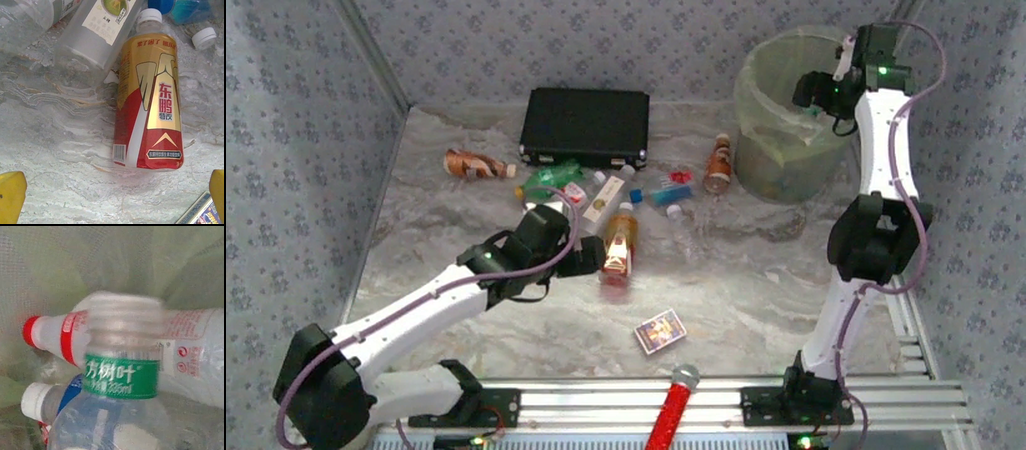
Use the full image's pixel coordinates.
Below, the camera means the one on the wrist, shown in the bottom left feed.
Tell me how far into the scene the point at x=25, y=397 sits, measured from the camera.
Depth: 24.8 cm.

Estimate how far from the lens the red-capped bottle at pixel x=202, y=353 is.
Depth: 15.0 cm.

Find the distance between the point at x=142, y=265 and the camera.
Looks like 21.2 cm.

